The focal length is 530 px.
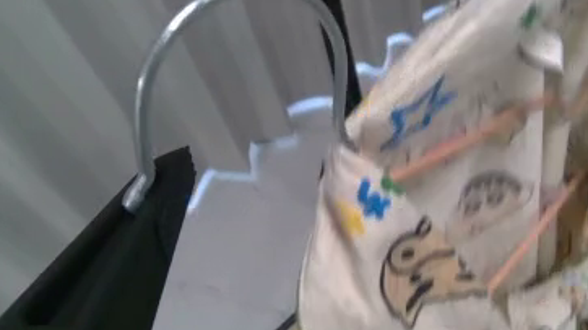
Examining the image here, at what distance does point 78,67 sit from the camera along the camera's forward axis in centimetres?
118.7

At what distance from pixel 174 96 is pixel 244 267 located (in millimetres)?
468

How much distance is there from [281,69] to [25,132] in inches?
26.58

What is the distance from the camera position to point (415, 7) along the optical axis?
5.774ft

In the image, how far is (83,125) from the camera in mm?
1267

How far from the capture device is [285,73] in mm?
1565

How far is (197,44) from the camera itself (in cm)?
132.5

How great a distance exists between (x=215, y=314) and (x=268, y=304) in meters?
0.14

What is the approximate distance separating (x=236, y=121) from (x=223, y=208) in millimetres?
251

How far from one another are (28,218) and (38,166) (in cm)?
14.7

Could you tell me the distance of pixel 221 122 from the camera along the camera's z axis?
1464mm

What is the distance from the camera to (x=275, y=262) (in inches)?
53.50

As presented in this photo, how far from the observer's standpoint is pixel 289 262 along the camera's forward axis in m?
1.35

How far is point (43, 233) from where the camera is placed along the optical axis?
1.35 metres

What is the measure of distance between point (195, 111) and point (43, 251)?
511 mm

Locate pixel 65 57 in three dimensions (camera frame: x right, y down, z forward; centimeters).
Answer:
(-47.1, -22.2, 115.8)

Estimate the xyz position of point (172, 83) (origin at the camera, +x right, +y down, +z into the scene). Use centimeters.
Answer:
(-29.3, -19.8, 134.7)

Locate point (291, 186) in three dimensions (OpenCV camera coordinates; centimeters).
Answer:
(-0.2, 6.3, 152.0)
